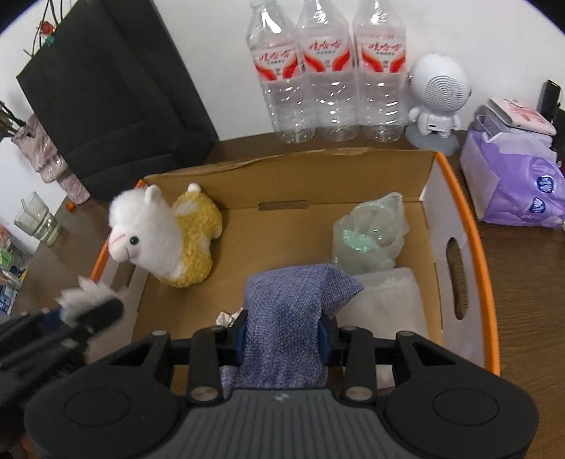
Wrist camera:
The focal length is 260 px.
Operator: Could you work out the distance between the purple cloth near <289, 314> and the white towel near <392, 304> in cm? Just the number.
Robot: 8.3
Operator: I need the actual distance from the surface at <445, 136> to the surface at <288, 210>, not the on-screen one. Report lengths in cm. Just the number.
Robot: 24.1
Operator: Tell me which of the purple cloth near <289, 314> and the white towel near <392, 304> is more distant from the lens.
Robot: white towel
